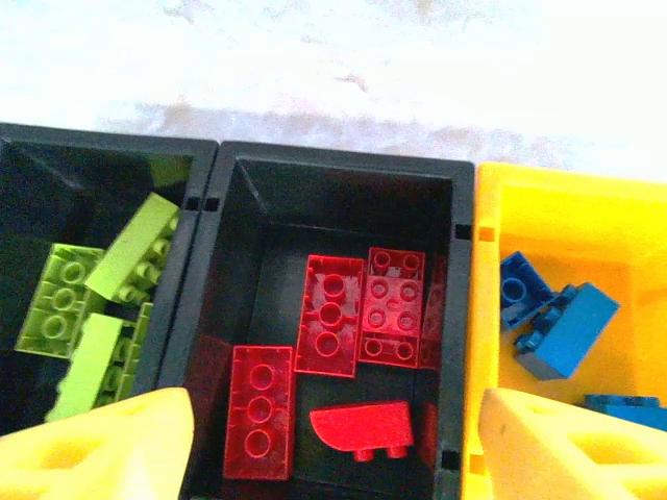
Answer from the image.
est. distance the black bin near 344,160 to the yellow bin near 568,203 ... 10.5 centimetres
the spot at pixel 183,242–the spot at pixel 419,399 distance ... 13.4 centimetres
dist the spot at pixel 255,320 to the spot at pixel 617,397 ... 19.1 centimetres
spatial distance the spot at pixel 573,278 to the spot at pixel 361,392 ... 14.1 centimetres
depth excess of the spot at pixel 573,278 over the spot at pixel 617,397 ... 4.4 centimetres
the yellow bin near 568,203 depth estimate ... 18.7 centimetres
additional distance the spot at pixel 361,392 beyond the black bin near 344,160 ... 3.7 centimetres
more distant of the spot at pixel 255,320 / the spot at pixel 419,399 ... the spot at pixel 255,320
